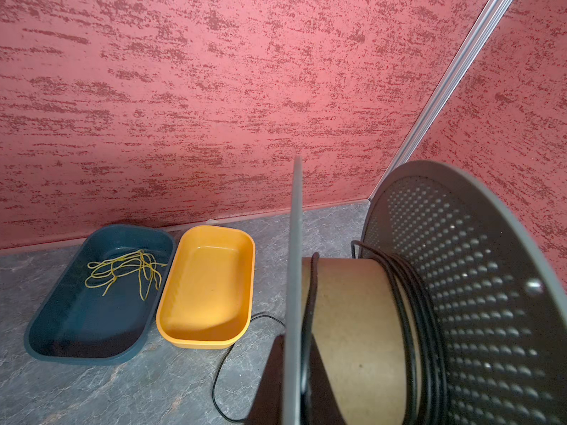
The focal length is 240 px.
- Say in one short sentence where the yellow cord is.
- The yellow cord is in the blue tray.
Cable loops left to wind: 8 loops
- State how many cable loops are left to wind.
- 8 loops
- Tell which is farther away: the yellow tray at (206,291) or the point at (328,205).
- The point at (328,205)
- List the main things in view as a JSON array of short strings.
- ["blue tray", "yellow tray", "yellow cord", "spool with perforated side", "black cable", "red textured wall", "grey floor"]
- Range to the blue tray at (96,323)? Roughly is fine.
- 18 in
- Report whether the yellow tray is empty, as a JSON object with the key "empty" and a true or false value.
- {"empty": true}
